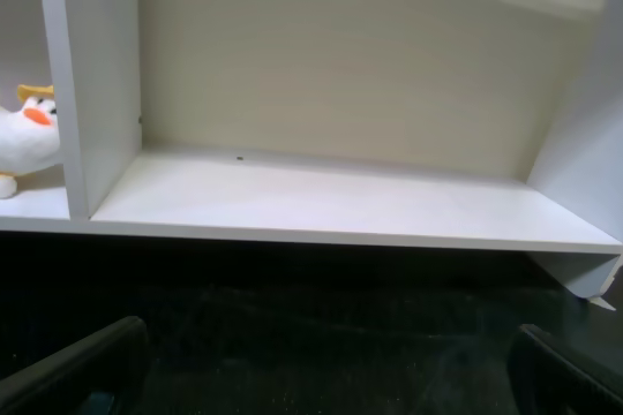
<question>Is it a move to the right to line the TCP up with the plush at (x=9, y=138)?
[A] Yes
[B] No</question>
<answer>[B] No</answer>
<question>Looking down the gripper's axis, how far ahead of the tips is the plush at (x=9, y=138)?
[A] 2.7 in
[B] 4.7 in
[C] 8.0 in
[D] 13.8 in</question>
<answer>[C] 8.0 in</answer>
